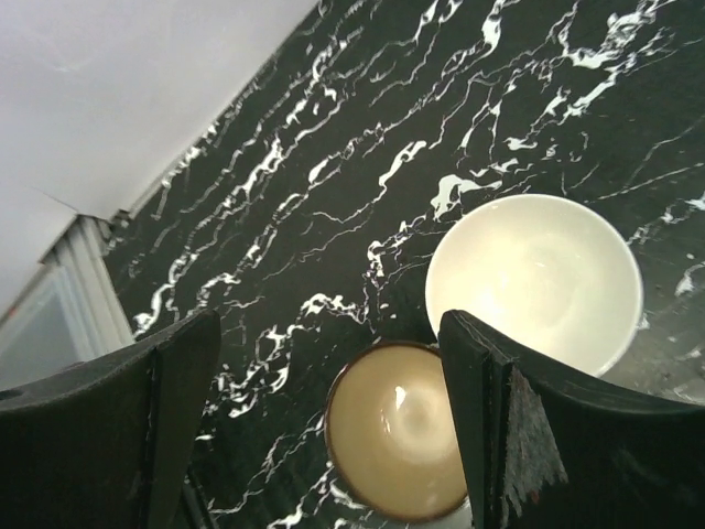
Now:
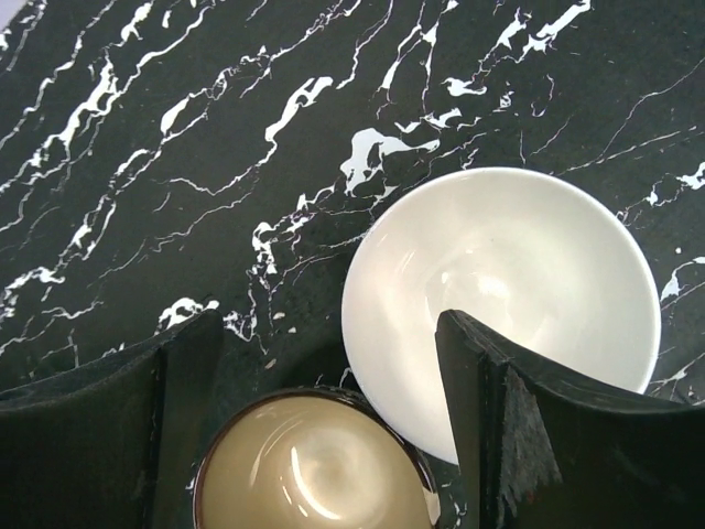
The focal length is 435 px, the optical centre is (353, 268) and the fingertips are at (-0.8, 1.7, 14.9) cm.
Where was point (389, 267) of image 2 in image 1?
[458, 269]
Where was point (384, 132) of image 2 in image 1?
[462, 177]
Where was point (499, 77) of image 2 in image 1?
[546, 135]
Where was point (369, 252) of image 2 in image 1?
[441, 259]
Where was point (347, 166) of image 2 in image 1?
[435, 201]
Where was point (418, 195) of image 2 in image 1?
[474, 214]
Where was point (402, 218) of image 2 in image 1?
[464, 234]
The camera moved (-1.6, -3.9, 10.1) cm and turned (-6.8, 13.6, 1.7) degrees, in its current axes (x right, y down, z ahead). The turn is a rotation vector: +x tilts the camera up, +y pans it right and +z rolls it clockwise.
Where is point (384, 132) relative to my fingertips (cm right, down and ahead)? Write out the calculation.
Match in image 1: (462, 177)
Lens distortion: small
Without the rotation = (462, 177) rotated by (6.8, -13.6, -1.7) degrees = (355, 123)
Disparity in x = 355 - 384 = -29 px
Pixels from centre = 355 - 353 = 2 px
Depth = (focal length · move right - pixels from centre · move ahead) / disparity = (435 · (-1.6) - 2 · 10.1) / (-29) = (-696 - 20.2) / (-29) = -716.2 / (-29) = 24.7 cm
Right of the camera = (x - centre x) · depth / focal length = (384 - 353) · 24.7 / 435 = 1.8 cm
Down from the camera = (y - centre y) · depth / focal length = (132 - 268) · 24.7 / 435 = -7.7 cm
From the fingertips = (right, down, depth) - fingertips = (1.8, -7.7, 24.7) - (-0.8, 1.7, 14.9) = (2.6, -9.4, 9.8) cm
Is that point where the fingertips would close? no
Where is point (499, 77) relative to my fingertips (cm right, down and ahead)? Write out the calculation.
Match in image 1: (546, 135)
Lens distortion: small
Without the rotation = (546, 135) rotated by (6.8, -13.6, -1.7) degrees = (433, 84)
Disparity in x = 433 - 499 = -66 px
Pixels from centre = 433 - 353 = 80 px
Depth = (focal length · move right - pixels from centre · move ahead) / disparity = (435 · (-1.6) - 80 · 10.1) / (-66) = (-696 - 808) / (-66) = -1504 / (-66) = 22.8 cm
Right of the camera ≈ 7.7 cm
Down from the camera ≈ -10.1 cm
From the fingertips = (right, down, depth) - fingertips = (7.7, -10.1, 22.8) - (-0.8, 1.7, 14.9) = (8.5, -11.8, 7.9) cm
Is that point where the fingertips would close? no
